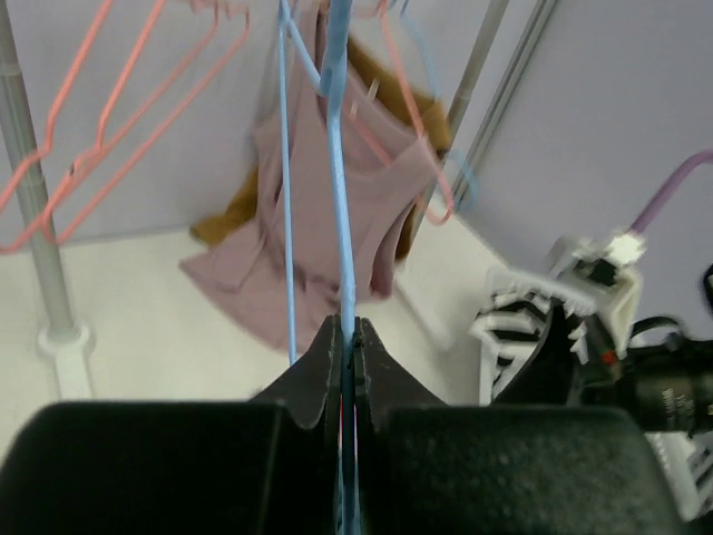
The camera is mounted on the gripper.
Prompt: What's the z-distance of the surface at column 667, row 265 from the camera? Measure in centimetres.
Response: 74.5 centimetres.

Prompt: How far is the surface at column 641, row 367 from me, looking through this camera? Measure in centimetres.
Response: 26.9 centimetres.

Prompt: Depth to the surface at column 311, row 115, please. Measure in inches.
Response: 22.7 inches.

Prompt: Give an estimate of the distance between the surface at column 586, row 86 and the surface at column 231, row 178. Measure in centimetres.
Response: 67.1 centimetres.

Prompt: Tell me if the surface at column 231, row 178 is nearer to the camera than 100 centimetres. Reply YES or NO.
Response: YES.

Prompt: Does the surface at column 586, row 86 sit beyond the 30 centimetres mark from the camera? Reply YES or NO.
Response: YES.

